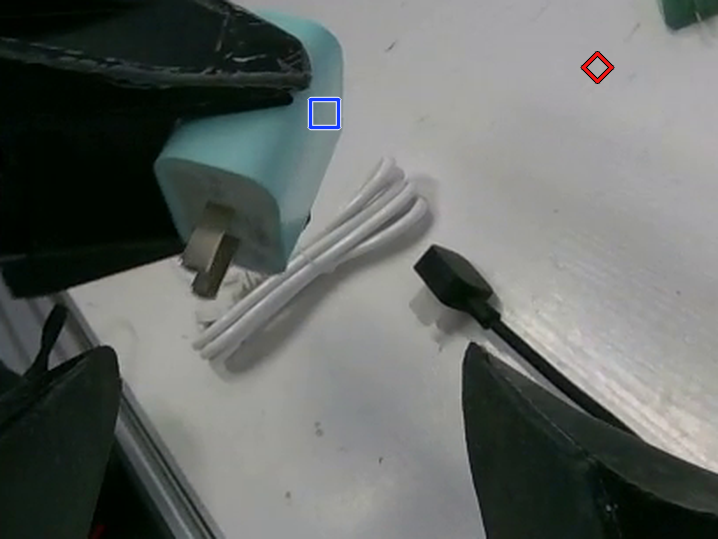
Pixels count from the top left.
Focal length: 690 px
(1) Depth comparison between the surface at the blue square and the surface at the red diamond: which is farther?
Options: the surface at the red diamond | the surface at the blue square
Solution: the surface at the red diamond
